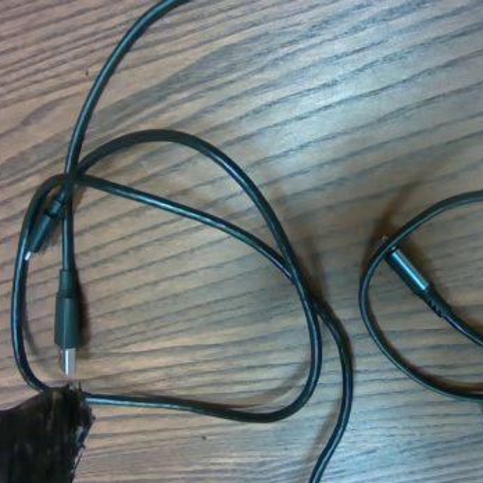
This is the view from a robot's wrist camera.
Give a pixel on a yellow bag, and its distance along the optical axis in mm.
The camera can't see the yellow bag from here.

Can the camera see the slim black plug right now? Return a boolean.
True

